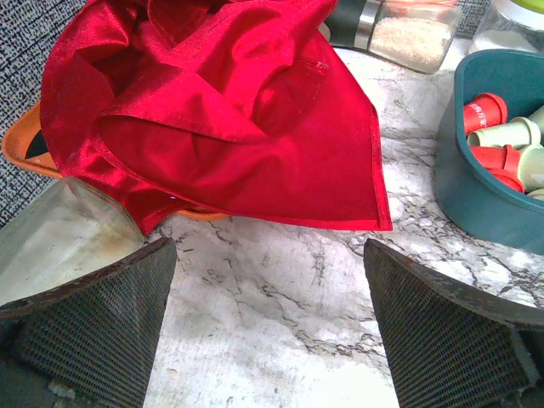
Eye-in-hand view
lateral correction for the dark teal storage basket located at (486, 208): right
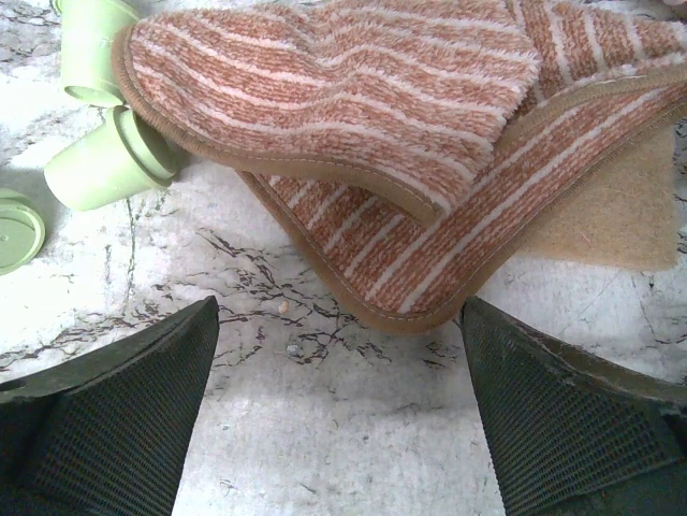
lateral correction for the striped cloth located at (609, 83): right
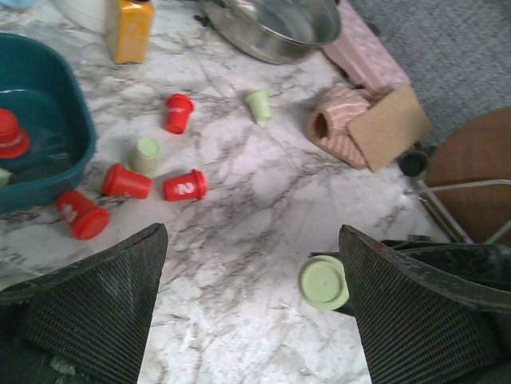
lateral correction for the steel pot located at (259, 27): right
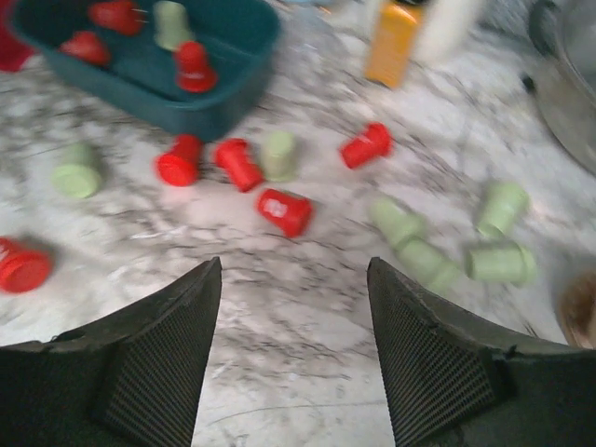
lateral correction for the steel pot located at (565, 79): right
